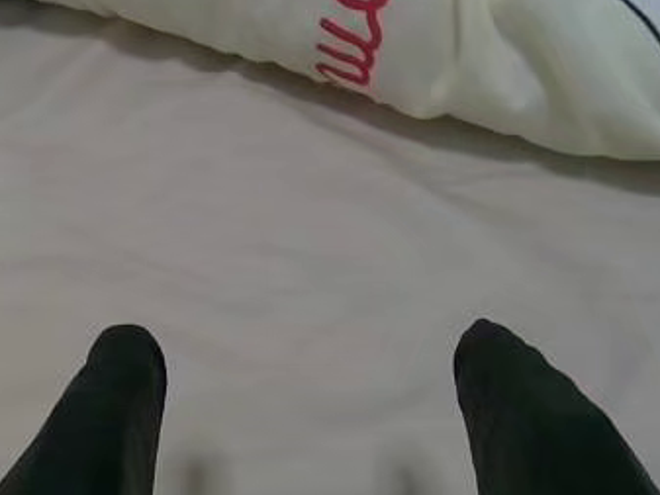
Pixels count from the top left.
Point 230,98 to point 574,445, how far (metres)? Round it. Format: JSON
Answer:
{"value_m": 0.22}
Between point 232,12 and point 425,10, how far is it (metres)? Round it. Format: JSON
Answer:
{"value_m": 0.07}
Say the depth of point 610,229. In metres, please. Round it. Format: JSON
Answer:
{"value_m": 0.26}
